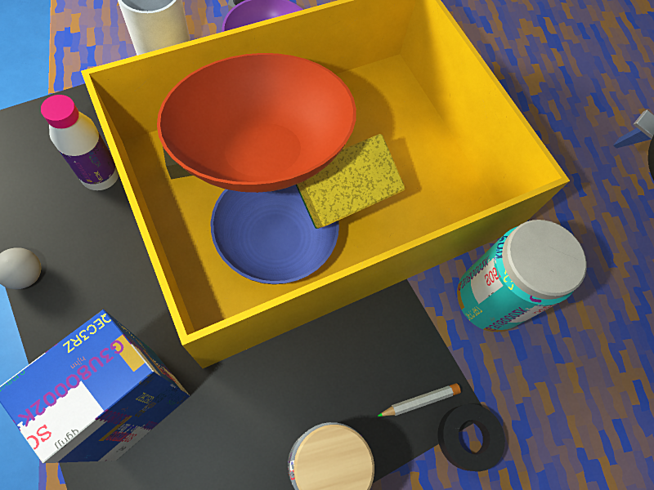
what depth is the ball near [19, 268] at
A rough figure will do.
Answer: 50 cm
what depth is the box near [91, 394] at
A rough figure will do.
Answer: 35 cm
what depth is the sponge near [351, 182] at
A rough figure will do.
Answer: 52 cm
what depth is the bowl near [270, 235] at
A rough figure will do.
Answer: 57 cm
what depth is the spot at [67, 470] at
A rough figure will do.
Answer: 47 cm
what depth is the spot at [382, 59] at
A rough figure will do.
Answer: 69 cm
